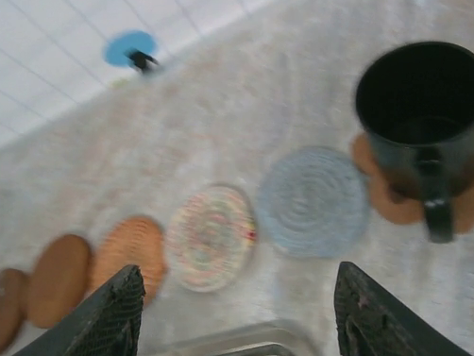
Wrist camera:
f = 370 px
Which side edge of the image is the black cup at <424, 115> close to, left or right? right
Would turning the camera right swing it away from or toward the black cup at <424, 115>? toward
